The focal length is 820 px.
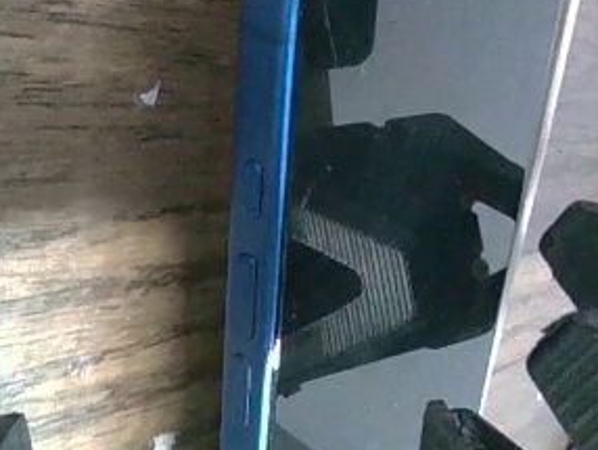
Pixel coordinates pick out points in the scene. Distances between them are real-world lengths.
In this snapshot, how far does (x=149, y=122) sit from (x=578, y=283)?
124mm

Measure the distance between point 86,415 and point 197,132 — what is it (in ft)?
0.134

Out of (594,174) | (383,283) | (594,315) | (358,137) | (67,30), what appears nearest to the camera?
(67,30)

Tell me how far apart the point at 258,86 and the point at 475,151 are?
5.2 centimetres

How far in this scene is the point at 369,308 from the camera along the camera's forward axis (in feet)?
0.412

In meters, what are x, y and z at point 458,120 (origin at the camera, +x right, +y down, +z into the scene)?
(0.024, -0.016, 0.124)

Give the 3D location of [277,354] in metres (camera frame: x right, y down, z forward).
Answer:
(-0.003, 0.017, 0.111)

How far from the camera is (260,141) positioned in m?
0.095

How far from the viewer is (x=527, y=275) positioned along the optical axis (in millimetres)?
232

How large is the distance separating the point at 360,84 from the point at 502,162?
0.049m

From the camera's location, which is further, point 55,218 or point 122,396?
point 122,396

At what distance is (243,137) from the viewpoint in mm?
97

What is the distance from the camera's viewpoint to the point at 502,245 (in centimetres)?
15.6

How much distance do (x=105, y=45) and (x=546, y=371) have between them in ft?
0.322

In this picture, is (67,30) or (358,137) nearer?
(67,30)

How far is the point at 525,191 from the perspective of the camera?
155mm

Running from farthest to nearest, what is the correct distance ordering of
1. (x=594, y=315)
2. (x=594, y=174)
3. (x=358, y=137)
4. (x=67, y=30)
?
1. (x=594, y=174)
2. (x=594, y=315)
3. (x=358, y=137)
4. (x=67, y=30)

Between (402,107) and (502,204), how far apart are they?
0.045 m

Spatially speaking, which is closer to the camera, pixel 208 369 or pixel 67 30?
pixel 67 30

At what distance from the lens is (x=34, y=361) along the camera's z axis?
9.9cm

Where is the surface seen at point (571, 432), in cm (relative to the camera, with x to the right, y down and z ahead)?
(4.7, 3.6, 15.0)

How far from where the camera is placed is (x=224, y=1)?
102 mm

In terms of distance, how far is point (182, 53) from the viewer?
100 millimetres
